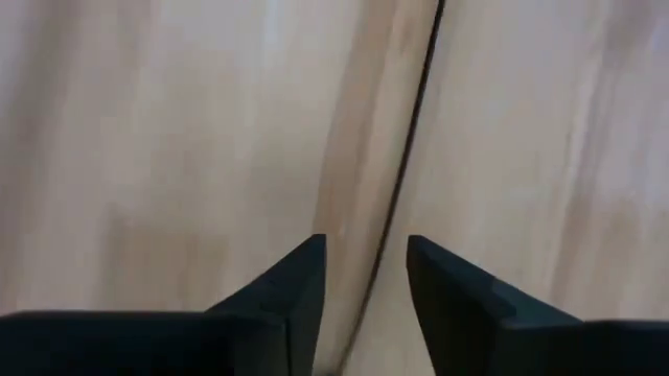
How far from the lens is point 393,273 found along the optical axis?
0.126 meters

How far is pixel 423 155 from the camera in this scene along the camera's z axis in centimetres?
12.8

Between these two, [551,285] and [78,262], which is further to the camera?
[551,285]

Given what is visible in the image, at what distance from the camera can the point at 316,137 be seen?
0.400ft

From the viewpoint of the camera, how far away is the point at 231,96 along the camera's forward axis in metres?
0.117

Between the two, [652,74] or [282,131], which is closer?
[282,131]

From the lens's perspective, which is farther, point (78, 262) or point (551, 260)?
point (551, 260)

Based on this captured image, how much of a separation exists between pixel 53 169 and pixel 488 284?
0.432ft

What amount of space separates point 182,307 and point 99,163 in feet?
0.181

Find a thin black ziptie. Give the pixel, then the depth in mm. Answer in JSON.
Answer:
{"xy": [413, 124], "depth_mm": 128}

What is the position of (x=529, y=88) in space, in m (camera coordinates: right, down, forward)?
(0.077, -0.042, 0.135)

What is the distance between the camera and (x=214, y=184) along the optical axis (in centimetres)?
11.6

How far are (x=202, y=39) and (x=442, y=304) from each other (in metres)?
0.112

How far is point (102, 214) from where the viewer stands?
4.35 inches

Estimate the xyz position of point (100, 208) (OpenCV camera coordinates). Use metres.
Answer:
(-0.078, 0.006, 0.110)

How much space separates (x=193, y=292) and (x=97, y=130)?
2.47 inches

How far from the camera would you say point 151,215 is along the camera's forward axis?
0.371 ft

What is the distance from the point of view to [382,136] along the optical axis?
0.126 metres
